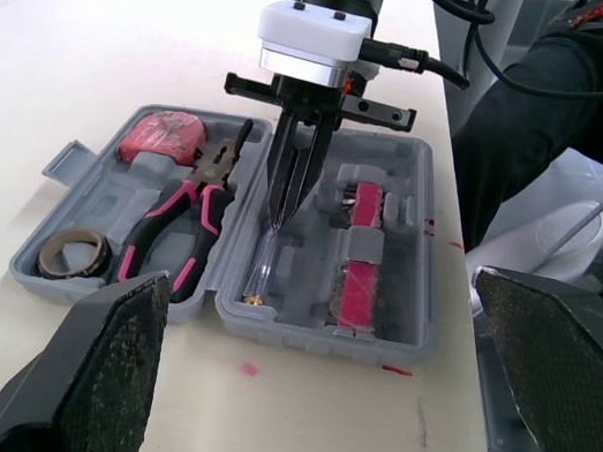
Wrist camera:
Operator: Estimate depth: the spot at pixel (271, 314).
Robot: 235 mm.
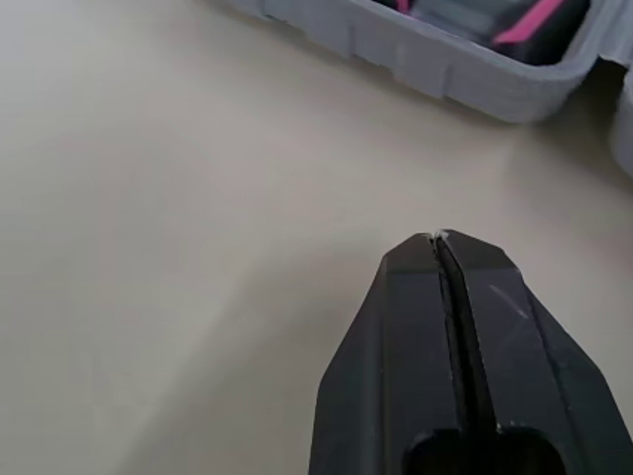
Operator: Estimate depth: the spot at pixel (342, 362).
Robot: 69 mm.
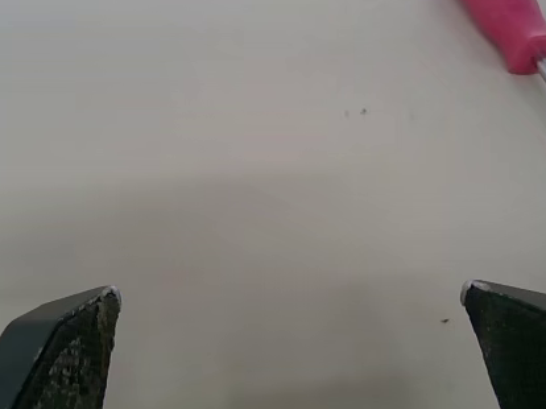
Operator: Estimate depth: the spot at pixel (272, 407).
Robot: 110 mm.
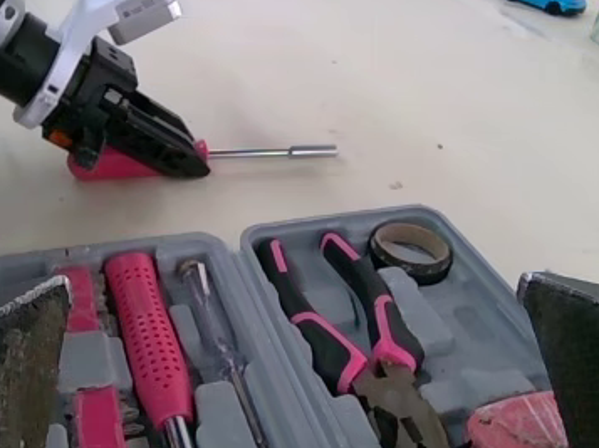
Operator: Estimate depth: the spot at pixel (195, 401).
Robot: 253 mm.
